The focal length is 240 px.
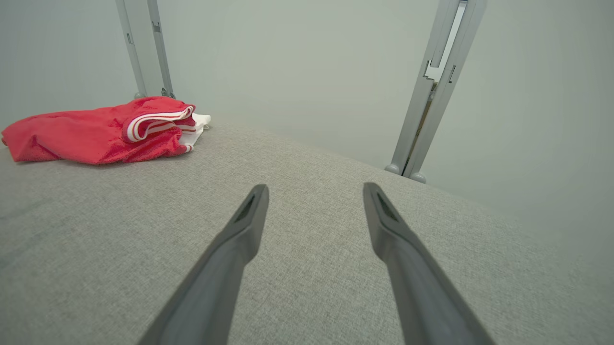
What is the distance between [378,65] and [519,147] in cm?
34.5

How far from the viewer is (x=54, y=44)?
699 mm

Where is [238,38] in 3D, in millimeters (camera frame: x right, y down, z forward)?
(-211, -418, 733)

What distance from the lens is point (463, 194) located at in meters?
0.572

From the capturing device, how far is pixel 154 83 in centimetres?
101.2

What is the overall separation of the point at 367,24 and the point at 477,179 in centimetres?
43.9

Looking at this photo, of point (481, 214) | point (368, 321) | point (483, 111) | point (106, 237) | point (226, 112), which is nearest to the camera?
point (368, 321)

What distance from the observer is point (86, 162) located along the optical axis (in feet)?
0.913

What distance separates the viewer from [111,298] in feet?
0.524

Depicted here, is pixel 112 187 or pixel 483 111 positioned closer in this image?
pixel 112 187

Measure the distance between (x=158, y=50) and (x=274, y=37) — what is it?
1.966 ft

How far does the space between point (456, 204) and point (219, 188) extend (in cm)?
29.2

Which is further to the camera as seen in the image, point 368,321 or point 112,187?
point 112,187

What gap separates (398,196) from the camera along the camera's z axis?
29.2 centimetres

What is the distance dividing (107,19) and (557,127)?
4.280 feet

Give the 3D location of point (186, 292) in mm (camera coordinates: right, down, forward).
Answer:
(-30, 30, 59)

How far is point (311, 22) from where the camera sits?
597 mm

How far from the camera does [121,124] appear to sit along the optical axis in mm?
331

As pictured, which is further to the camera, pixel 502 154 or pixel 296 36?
pixel 296 36

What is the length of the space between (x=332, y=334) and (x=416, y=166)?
21.42 inches

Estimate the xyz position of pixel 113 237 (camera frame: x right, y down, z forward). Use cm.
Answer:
(-16.7, 5.7, 20.0)

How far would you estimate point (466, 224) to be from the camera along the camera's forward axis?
0.856 feet

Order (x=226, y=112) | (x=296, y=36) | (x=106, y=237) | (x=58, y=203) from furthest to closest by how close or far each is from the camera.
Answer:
(x=226, y=112), (x=296, y=36), (x=58, y=203), (x=106, y=237)
